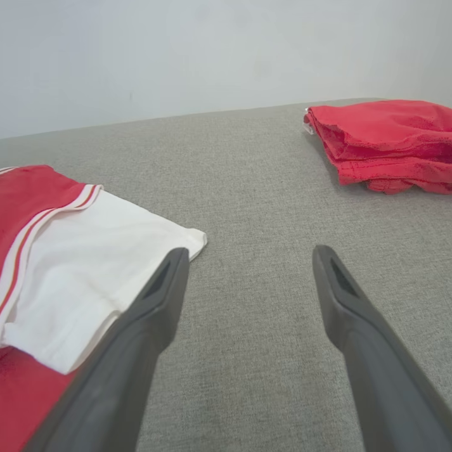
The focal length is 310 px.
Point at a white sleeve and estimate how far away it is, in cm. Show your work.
Position in the image: (101, 246)
Edge pixels: (9, 345), (150, 212)
Apparent size = √((150 − 9)² + (345 − 212)²) = 194 px
Physical size ≈ 12.2 cm
Depth = focal length × physical size ÷ apparent size = 310 × 12.2 ÷ 194 = 19.5 cm
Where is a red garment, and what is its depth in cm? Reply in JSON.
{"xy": [400, 143], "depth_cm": 24.0}
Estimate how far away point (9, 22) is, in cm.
49.1
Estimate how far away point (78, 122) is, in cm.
60.1
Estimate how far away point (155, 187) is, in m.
0.279
